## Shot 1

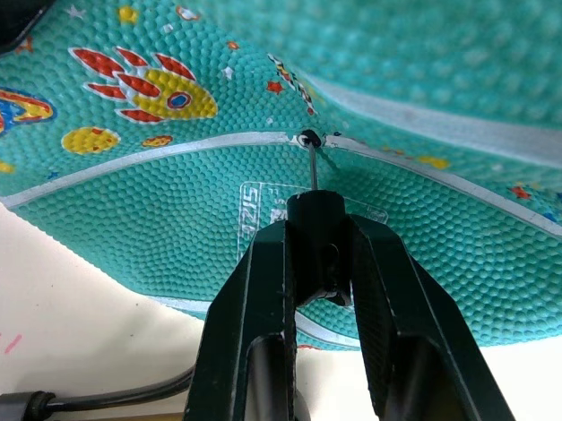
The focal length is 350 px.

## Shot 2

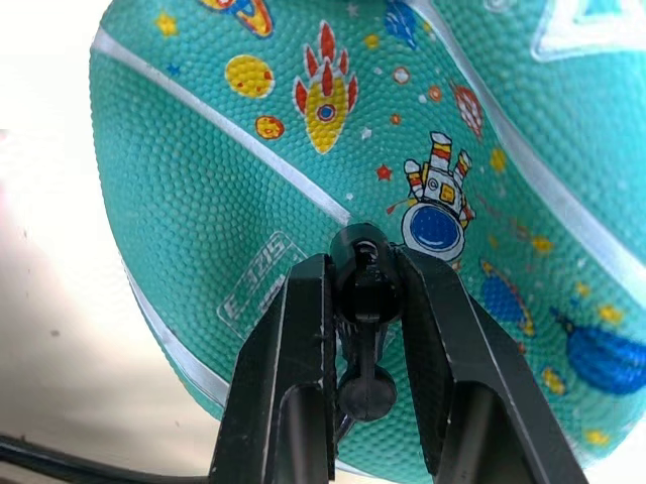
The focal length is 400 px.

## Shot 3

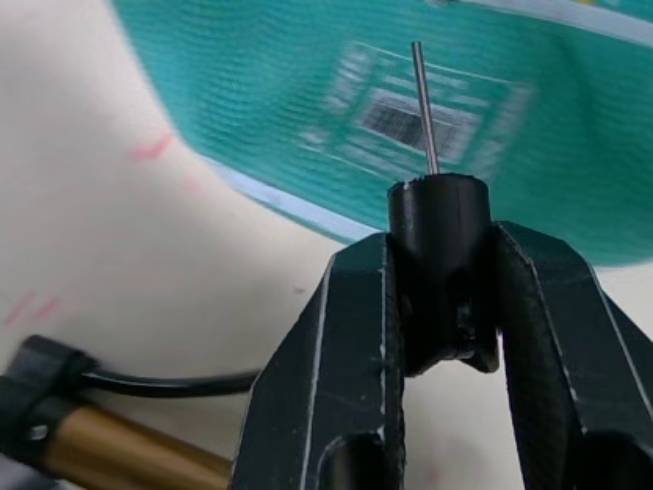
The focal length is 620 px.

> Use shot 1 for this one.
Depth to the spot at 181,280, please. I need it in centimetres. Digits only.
11.9
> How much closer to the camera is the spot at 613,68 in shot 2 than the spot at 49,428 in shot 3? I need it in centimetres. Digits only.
19.1
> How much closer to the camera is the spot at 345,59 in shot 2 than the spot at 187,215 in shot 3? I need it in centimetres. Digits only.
15.8
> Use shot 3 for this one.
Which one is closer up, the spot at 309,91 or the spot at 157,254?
spot at 309,91
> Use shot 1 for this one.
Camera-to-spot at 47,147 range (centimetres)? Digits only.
9.3
